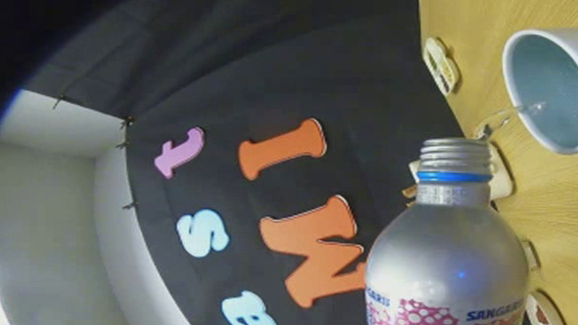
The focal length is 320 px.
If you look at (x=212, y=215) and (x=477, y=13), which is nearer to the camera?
(x=477, y=13)

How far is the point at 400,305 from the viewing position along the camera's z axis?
0.280ft

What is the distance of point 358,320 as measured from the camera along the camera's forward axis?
0.894 metres

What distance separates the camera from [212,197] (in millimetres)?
1075

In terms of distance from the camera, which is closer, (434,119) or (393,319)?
(393,319)

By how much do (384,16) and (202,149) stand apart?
0.732 m

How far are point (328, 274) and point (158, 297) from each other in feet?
3.305

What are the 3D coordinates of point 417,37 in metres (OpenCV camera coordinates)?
(0.318, -0.435, 0.827)

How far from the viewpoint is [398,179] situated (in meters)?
0.845

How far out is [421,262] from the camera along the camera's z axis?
0.277 feet

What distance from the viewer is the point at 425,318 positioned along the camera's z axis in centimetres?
7.9

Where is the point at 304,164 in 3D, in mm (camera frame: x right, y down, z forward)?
(45, 9, 948)

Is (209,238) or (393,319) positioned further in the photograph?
(209,238)

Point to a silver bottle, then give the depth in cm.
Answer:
[448,266], 7.9 cm

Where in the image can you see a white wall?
[50, 266]

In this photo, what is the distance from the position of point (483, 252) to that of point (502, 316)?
0.088 feet

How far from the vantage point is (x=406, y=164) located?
83.7 centimetres

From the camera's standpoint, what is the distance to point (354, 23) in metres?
0.897

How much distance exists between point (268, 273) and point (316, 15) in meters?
0.952
